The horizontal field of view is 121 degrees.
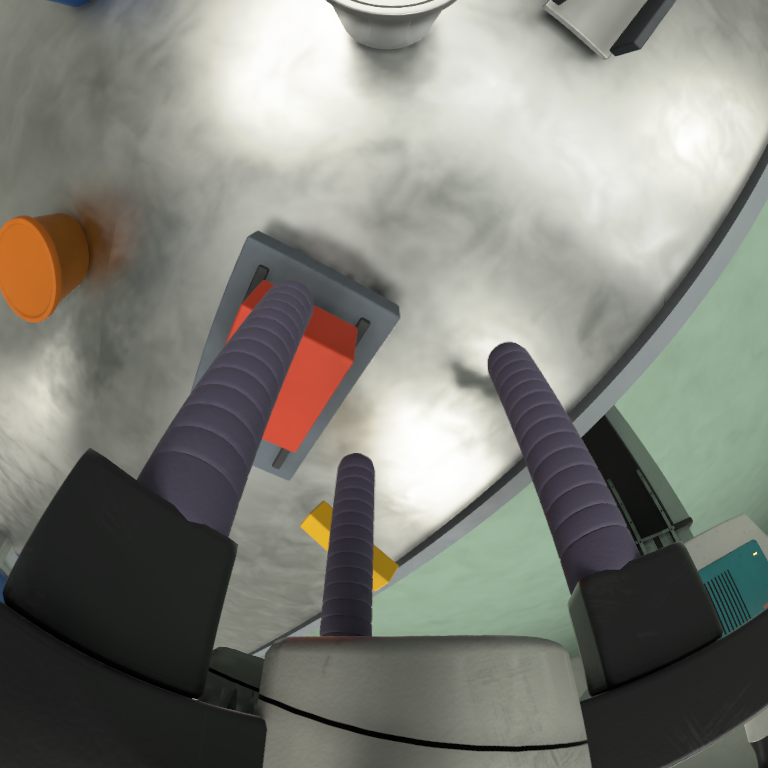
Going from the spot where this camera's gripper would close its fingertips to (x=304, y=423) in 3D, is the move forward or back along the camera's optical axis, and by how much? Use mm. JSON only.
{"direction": "forward", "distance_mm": 95}

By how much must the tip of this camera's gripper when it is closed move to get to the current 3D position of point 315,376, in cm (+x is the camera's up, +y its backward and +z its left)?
(0.2, -7.5, 4.2)

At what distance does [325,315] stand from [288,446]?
95 millimetres

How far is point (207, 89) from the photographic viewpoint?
19.2 cm

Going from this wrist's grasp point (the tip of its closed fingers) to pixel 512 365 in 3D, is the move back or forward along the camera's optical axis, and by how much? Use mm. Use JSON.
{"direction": "back", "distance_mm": 28}

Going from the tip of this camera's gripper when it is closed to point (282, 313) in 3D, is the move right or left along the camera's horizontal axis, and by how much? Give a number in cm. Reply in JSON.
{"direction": "left", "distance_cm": 2.7}

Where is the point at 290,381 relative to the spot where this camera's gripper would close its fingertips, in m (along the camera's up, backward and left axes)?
(-0.001, -0.077, 0.058)

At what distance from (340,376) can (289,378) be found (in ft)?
0.104

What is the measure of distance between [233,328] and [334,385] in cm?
7.0

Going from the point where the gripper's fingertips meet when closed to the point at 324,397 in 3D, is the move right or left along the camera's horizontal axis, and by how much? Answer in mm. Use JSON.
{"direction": "left", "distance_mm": 38}

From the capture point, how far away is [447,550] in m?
2.181

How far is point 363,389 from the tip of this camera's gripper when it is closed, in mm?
212

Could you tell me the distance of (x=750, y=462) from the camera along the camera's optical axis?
1958 millimetres

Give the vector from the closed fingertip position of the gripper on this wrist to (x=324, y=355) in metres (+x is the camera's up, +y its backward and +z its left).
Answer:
(0.014, -0.067, 0.035)

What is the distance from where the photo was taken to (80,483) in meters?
0.031

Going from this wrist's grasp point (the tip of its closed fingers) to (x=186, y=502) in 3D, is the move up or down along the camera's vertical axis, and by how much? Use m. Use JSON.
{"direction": "down", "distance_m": 0.018}

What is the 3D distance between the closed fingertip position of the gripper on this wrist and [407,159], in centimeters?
19.1

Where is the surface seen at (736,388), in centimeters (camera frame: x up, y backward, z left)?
(-2.8, -149.2, -219.2)

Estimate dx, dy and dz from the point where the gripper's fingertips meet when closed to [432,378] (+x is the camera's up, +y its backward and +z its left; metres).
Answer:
(0.003, -0.205, -0.046)

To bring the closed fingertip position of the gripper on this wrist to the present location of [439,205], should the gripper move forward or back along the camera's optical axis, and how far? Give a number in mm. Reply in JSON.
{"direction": "forward", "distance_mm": 115}
